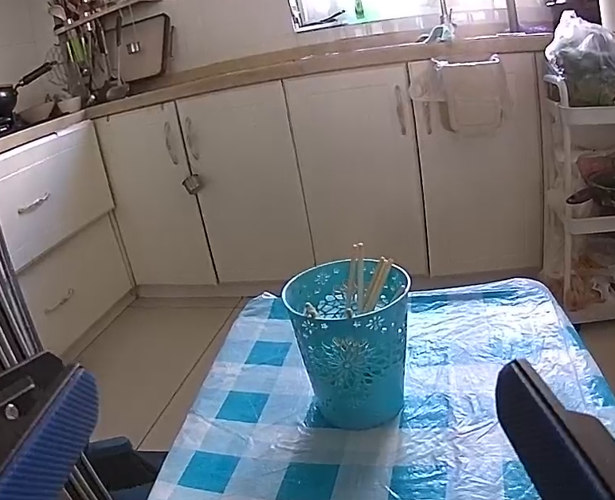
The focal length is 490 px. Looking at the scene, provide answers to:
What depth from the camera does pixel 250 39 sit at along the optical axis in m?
1.842

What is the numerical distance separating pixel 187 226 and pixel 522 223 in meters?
1.096

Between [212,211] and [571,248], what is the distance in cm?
111.5

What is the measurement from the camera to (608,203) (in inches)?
41.71

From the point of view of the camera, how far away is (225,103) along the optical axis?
1443 mm

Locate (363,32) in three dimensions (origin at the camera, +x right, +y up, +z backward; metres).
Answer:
(0.222, 0.846, -1.768)

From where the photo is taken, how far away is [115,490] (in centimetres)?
83.9

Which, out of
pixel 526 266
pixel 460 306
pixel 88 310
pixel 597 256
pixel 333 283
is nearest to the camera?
pixel 333 283

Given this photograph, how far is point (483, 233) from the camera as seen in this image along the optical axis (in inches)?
55.83

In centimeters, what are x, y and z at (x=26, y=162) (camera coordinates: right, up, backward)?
(-82.3, 25.0, -125.2)

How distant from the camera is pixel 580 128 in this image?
112.2 centimetres

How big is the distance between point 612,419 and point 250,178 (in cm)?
128.1

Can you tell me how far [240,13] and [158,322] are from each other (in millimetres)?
1253

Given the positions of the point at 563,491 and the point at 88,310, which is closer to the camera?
the point at 563,491

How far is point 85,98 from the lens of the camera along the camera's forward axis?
6.290ft

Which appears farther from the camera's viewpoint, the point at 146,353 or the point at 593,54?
the point at 146,353

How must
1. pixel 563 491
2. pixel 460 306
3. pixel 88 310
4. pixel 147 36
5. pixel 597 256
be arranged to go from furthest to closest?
pixel 147 36 > pixel 88 310 > pixel 597 256 > pixel 460 306 > pixel 563 491

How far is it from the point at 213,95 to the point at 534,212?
1.036 metres

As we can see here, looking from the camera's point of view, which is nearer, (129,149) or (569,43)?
(569,43)

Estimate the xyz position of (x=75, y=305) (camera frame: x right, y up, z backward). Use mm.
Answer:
(-774, -191, -1502)

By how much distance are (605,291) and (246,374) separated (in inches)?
40.00

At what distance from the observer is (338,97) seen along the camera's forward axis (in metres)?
1.359

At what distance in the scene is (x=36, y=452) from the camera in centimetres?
7.9
